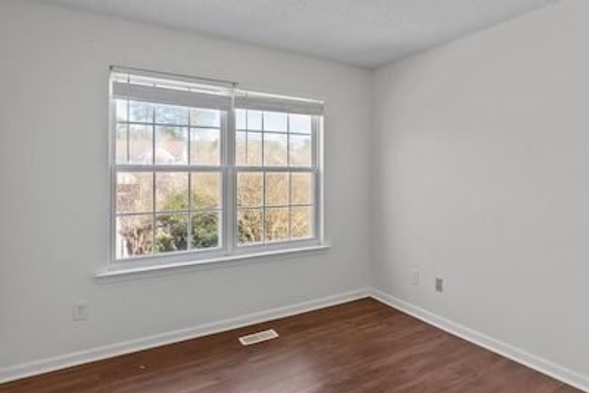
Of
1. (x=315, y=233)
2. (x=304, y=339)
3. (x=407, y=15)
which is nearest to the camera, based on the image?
(x=407, y=15)

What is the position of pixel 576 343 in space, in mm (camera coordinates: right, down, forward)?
(1851, 966, 2293)

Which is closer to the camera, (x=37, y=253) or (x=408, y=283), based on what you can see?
(x=37, y=253)

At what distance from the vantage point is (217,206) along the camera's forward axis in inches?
137

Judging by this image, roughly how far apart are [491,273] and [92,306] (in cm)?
302

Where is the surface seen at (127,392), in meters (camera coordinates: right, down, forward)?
(-1.01, 1.21, 2.54)

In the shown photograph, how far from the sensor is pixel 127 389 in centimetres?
258

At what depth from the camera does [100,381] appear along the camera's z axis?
2.69 m

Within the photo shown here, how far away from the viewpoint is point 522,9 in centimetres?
246

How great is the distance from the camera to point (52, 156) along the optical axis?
112 inches

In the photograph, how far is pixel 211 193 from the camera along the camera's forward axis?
3456 millimetres

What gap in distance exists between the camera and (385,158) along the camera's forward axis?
3.96m

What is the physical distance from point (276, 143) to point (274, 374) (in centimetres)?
204

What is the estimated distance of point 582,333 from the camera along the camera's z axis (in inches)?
89.1

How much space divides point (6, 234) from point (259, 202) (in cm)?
182

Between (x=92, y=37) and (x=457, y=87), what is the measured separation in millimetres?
2872

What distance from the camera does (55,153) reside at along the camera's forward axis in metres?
2.86

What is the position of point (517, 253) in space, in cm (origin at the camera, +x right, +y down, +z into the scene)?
(168, 43, 265)

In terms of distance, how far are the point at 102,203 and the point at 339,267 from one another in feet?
7.36

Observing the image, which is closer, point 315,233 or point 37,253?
point 37,253

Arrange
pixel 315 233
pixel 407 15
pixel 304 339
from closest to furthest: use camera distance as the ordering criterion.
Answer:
pixel 407 15 → pixel 304 339 → pixel 315 233

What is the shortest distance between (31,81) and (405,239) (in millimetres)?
3257

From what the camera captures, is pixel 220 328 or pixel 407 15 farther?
pixel 220 328
